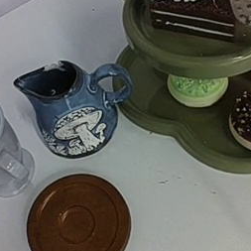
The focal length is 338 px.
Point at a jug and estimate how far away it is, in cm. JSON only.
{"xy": [71, 110], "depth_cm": 32.8}
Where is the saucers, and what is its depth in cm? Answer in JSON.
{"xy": [78, 224], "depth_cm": 32.2}
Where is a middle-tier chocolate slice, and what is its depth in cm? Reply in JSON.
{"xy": [184, 4], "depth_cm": 24.8}
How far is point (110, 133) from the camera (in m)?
0.377
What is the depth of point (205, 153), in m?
0.336
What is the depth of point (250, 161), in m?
0.324
